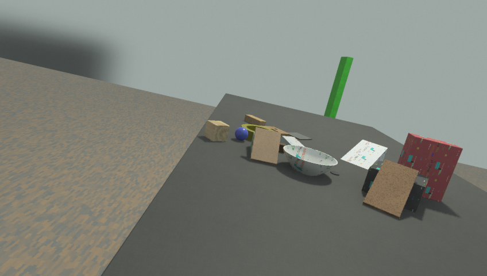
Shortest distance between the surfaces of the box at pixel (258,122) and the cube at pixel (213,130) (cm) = 25.1
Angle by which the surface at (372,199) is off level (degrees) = 37
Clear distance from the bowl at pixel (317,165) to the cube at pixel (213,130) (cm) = 14.4
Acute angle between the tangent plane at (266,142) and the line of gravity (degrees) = 40
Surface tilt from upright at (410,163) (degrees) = 0
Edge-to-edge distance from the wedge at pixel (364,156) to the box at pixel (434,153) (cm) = 8.2
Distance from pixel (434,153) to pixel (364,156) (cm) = 21.8
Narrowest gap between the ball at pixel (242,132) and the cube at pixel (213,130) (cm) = 3.5
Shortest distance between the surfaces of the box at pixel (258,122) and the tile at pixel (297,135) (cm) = 6.7
